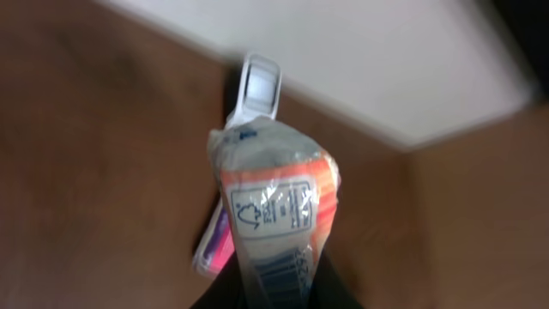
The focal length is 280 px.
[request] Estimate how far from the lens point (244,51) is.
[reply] 56.1 cm
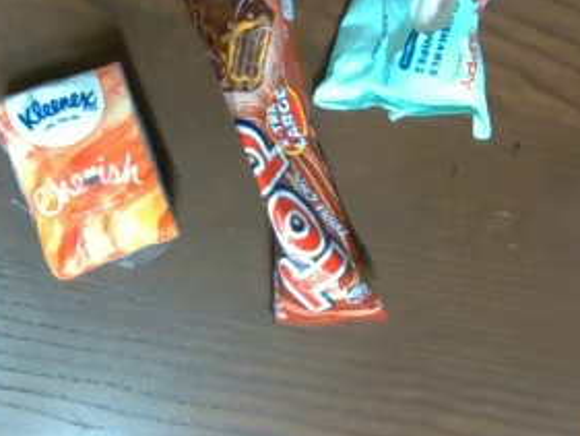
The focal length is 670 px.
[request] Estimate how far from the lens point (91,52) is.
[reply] 28.0 cm
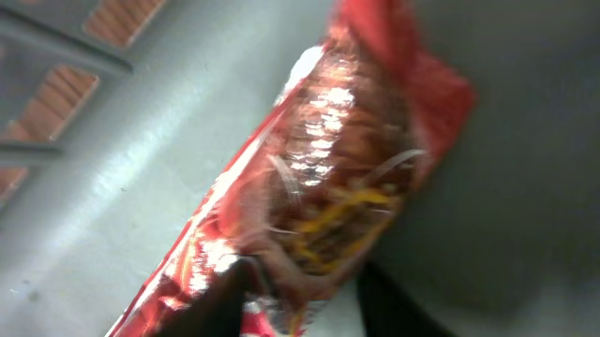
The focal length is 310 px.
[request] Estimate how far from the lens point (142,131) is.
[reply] 10.3 cm
